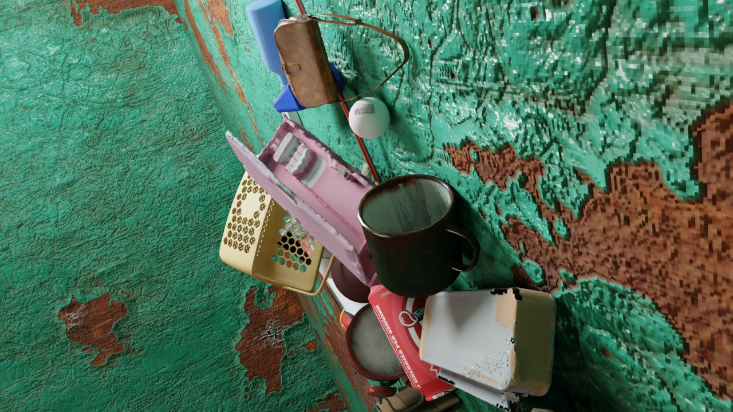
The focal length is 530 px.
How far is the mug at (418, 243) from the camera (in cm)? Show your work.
Edges: (389, 179), (442, 290)
Real span across the view ~ 10.9 cm
Apparent span = sqrt((442 - 389)**2 + (290 - 179)**2) = 123 px
Distance from the camera = focal length * real span / apparent span = 530 * 10.9 / 123 = 47.0 cm
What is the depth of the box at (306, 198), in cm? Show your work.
Edges: (227, 139), (379, 282)
Real span across the view ~ 23.2 cm
Apparent span = sqrt((379 - 227)**2 + (282 - 139)**2) = 209 px
Distance from the camera = focal length * real span / apparent span = 530 * 23.2 / 209 = 58.8 cm
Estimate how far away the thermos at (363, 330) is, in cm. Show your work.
Edges: (330, 277), (384, 384)
Real span across the view ~ 20.5 cm
Apparent span = sqrt((384 - 330)**2 + (384 - 277)**2) = 120 px
Distance from the camera = focal length * real span / apparent span = 530 * 20.5 / 120 = 90.5 cm
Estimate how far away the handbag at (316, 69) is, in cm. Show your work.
Edges: (279, 56), (409, 56)
Real span across the view ~ 12.1 cm
Apparent span = 409 - 279 = 130 px
Distance from the camera = focal length * real span / apparent span = 530 * 12.1 / 130 = 49.3 cm
